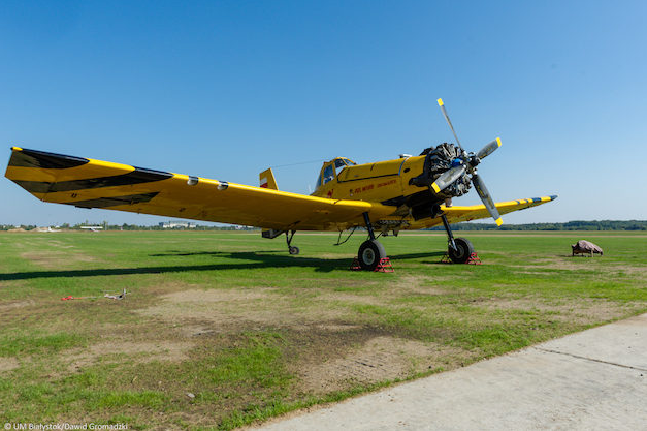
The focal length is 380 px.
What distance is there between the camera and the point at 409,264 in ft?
46.3

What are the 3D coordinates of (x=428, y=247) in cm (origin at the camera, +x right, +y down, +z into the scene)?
(726, 221, 2600)

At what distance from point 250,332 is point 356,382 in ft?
6.71

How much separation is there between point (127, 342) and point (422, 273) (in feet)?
28.0

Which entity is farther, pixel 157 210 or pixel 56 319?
pixel 157 210

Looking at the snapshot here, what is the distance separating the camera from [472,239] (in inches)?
1745

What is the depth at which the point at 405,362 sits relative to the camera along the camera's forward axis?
3637mm

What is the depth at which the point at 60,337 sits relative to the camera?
15.2 ft

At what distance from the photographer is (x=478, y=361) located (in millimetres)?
3628

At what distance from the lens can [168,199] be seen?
1026cm

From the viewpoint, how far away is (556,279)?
30.3ft

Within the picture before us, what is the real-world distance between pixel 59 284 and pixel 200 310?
201 inches

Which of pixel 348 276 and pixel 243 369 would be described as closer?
pixel 243 369

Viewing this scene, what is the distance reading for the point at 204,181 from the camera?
926 centimetres

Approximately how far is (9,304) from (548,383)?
8335 millimetres

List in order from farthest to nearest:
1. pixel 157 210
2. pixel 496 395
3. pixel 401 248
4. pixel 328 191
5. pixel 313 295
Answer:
pixel 401 248
pixel 328 191
pixel 157 210
pixel 313 295
pixel 496 395

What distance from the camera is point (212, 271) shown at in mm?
11873

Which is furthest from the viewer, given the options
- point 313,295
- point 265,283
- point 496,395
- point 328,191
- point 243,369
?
point 328,191

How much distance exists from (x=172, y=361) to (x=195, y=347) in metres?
0.44

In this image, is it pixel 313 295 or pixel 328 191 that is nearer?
pixel 313 295

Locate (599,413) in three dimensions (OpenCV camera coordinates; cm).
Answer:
(186, 134, 255)

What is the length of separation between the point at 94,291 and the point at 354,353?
6625 mm

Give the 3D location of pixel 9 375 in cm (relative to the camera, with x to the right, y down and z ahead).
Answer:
(-281, 143, 339)
